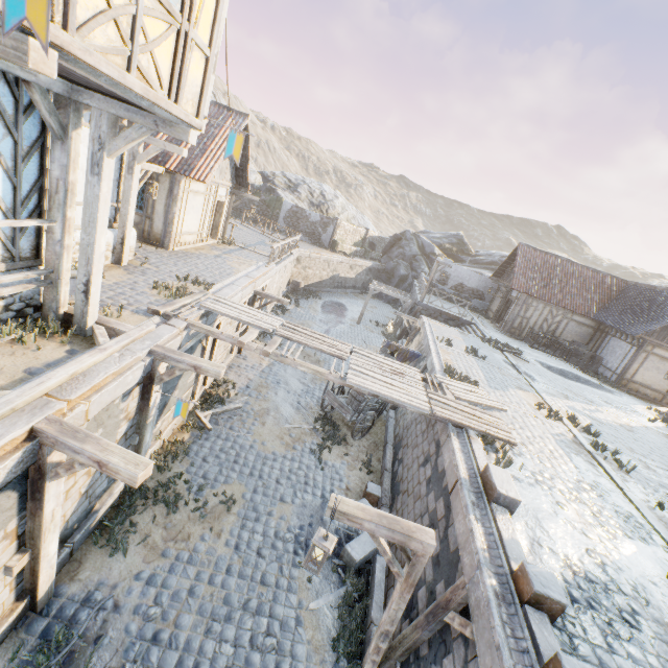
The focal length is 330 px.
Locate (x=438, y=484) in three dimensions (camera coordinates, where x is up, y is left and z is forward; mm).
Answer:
(-3210, -2233, 7109)

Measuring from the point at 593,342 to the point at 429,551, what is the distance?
23.7 meters

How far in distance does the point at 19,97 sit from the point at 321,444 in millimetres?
9862

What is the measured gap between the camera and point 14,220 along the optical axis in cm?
487

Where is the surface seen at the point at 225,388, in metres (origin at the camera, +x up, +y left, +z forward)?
(-1.95, 3.85, 11.89)

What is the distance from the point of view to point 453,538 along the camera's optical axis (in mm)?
5664

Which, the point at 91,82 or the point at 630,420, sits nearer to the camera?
the point at 91,82

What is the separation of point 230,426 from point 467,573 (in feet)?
24.7

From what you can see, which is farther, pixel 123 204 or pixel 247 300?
pixel 247 300

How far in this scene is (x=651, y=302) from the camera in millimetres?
19547

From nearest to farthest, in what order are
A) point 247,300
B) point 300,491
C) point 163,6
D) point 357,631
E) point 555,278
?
point 163,6 < point 357,631 < point 300,491 < point 247,300 < point 555,278

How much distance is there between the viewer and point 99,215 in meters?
5.46

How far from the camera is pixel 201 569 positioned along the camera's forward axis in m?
6.33

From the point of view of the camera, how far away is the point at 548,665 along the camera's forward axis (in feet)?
11.0

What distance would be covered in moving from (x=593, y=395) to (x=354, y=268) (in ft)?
74.3

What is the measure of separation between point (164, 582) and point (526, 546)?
612 centimetres

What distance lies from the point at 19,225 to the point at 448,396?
9.21m

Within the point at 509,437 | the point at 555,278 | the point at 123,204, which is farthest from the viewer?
the point at 555,278

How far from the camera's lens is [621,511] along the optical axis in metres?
6.89

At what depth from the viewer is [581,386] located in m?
16.1

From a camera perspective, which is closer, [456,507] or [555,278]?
[456,507]

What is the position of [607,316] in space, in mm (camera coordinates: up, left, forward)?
(1068, -16996, 20719)

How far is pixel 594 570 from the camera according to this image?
16.7 ft
